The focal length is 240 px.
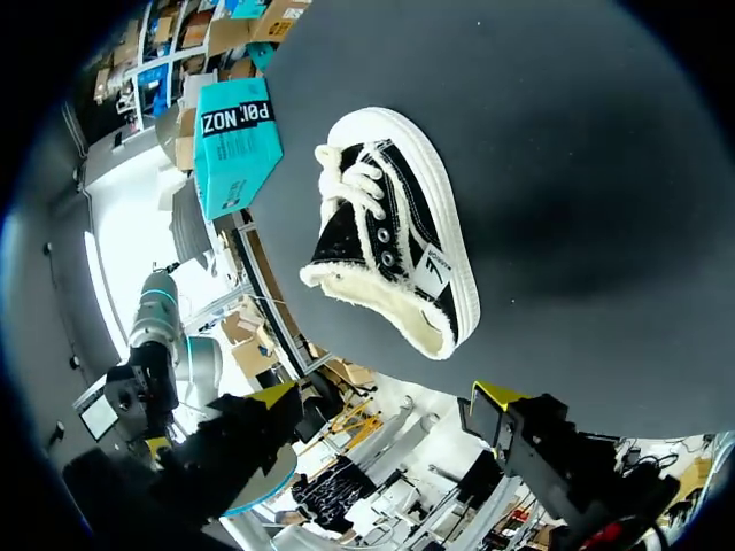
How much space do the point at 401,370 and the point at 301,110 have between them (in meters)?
0.46

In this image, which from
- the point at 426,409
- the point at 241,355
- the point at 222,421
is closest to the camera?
the point at 222,421

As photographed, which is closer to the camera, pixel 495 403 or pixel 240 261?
pixel 495 403

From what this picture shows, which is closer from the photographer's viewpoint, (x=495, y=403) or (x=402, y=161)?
(x=495, y=403)

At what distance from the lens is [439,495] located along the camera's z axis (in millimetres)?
3057

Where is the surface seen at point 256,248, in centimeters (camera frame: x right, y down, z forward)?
(-71.3, -24.8, 121.8)

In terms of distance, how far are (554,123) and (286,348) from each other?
4.781ft

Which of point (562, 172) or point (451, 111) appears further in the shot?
point (451, 111)

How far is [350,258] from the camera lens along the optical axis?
15.8cm

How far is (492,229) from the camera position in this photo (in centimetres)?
18.7

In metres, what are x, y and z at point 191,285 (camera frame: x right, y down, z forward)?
(-2.257, -0.084, 2.187)

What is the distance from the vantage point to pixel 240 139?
0.31 metres

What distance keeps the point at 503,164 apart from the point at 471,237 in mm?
74

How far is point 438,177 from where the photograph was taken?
187 mm

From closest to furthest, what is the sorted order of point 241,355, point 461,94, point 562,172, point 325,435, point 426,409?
point 562,172 < point 461,94 < point 241,355 < point 426,409 < point 325,435

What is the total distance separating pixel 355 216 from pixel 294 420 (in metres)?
0.14

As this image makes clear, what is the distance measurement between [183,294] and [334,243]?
3015mm

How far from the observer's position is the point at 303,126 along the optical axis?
0.974ft

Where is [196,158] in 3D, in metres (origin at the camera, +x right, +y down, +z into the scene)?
(-0.522, -0.375, 0.448)

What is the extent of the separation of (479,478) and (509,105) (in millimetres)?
1525

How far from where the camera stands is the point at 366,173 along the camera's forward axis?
0.17m

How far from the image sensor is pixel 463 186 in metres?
0.19

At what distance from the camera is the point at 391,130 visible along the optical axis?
0.562 feet
